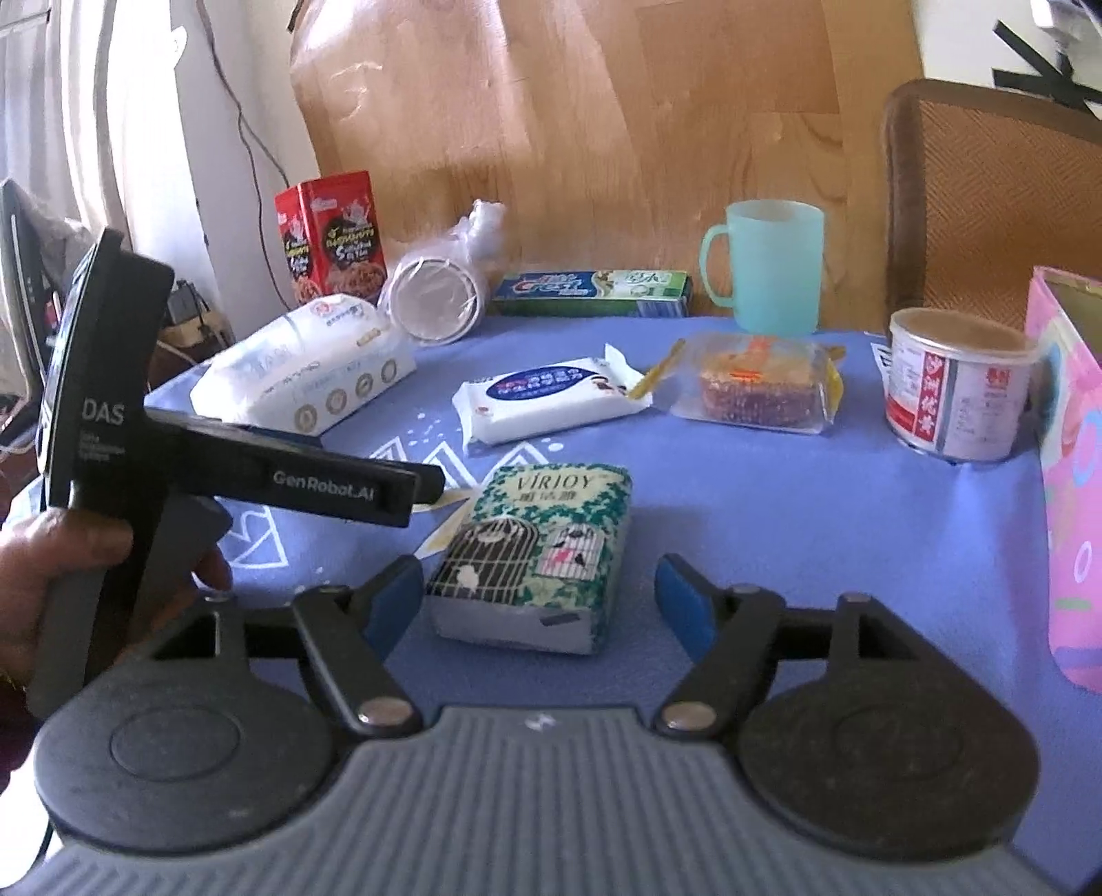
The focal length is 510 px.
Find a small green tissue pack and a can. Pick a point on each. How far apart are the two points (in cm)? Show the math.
Small green tissue pack: pixel (531, 552), depth ≈ 15.7 cm
Can: pixel (958, 383), depth ≈ 17.0 cm
Gap across the image ≈ 19.9 cm
Depth gap = 17.0 − 15.7 = 1.3 cm
Straight-line distance = √(gap across the image² + depth gap²) = √(19.9² + 1.3²) = 19.9 cm
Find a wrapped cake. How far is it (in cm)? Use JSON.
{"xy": [751, 387], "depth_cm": 23.3}
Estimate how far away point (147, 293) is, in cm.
12.0
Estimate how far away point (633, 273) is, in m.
0.467
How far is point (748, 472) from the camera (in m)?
0.212
